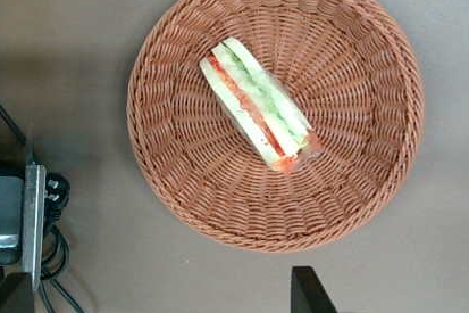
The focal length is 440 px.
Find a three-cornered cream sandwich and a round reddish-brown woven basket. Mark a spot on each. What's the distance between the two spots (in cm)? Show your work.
Three-cornered cream sandwich: pixel (258, 105), depth ≈ 39.1 cm
Round reddish-brown woven basket: pixel (361, 173), depth ≈ 47.3 cm
Offset in the image plane ≈ 13.6 cm
Depth offset = 47.3 - 39.1 = 8.2 cm
Distance = √(offset in the image plane² + depth offset²) = √(13.6² + 8.2²) = 15.9 cm
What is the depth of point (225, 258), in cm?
54.2
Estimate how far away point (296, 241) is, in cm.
46.8
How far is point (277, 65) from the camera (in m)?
0.46
